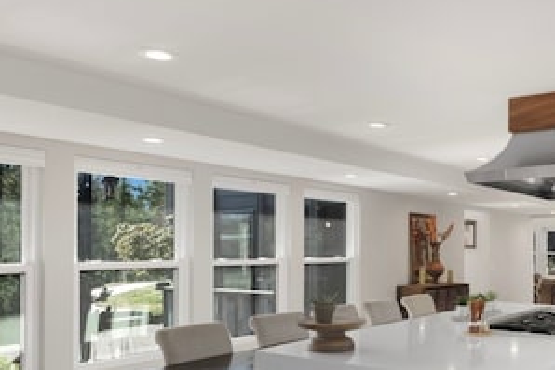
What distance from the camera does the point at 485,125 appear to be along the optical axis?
4162mm

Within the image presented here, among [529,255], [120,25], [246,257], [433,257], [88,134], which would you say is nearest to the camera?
[120,25]

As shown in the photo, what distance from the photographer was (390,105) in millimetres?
3754

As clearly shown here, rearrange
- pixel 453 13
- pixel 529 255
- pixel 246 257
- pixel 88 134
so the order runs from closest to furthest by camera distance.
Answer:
1. pixel 453 13
2. pixel 88 134
3. pixel 246 257
4. pixel 529 255

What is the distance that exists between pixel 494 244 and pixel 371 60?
872 cm

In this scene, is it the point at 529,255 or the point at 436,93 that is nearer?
the point at 436,93

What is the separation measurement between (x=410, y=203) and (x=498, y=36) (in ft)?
18.2

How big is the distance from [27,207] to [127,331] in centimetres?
128

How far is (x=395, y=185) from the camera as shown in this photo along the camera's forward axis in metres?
6.51

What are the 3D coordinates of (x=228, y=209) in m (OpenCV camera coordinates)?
(-0.44, 0.26, 5.95)

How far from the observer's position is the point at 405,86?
3325 millimetres

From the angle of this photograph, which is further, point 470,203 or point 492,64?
point 470,203

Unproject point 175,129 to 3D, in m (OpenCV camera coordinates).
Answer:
(-0.59, -0.33, 3.90)

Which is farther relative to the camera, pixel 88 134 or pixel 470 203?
pixel 470 203

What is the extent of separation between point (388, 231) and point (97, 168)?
151 inches

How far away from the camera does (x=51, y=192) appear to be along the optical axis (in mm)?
4668

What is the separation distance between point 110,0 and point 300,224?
4.27 m

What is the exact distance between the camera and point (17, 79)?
3.23 metres

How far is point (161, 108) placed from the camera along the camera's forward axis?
382cm

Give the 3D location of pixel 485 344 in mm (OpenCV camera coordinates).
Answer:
(1050, 812, 2742)

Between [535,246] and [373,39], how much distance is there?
397 inches

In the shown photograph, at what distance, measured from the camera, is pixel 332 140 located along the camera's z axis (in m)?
4.95

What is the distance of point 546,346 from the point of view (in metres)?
2.60
